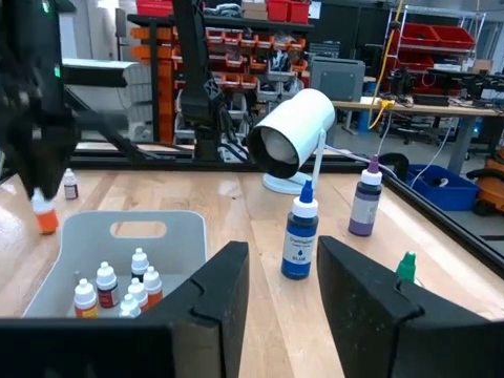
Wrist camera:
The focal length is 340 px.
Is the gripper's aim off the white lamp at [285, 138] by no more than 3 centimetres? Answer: No.
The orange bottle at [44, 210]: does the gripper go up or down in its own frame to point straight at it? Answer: down
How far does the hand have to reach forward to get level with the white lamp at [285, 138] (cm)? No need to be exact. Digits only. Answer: 42
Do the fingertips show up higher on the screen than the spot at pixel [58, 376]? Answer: Yes.
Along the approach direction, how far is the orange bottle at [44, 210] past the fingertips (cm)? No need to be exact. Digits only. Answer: 28
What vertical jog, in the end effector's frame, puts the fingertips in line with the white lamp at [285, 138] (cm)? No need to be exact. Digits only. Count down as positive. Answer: 5
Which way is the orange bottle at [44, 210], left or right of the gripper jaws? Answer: left
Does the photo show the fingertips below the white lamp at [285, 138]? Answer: Yes.
